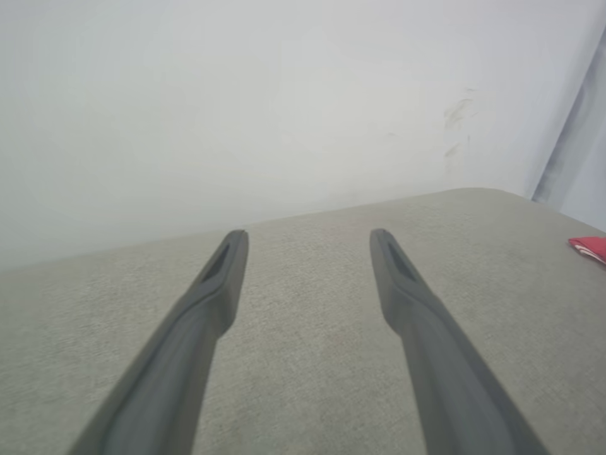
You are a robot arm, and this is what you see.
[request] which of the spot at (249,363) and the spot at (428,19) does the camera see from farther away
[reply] The spot at (428,19)
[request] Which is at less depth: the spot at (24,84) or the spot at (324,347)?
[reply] The spot at (324,347)
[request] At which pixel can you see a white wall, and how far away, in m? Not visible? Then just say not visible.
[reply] (202,107), 0.453 metres
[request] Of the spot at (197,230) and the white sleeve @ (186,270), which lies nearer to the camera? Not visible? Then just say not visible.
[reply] not visible
